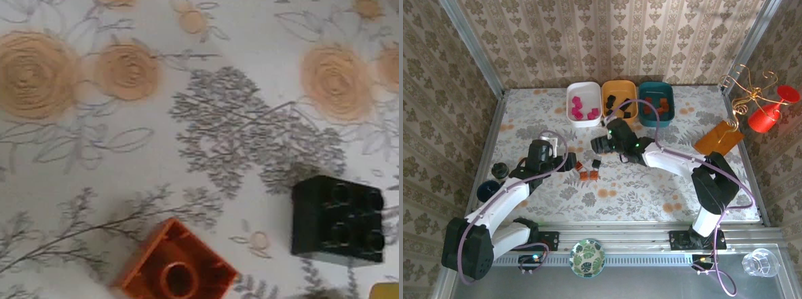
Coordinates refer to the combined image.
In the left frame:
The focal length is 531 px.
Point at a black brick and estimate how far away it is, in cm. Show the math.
Location: (338, 218)
Edges: (292, 213), (381, 222)
Size in pixels = sqrt((381 - 292)^2 + (222 - 213)^2) = 89 px
Physical size: about 3.6 cm
Distance from the camera = focal length * physical size / size in pixels = 531 * 3.6 / 89 = 21.5 cm
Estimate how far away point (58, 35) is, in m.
0.23
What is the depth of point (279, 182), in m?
0.23
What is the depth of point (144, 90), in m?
0.23
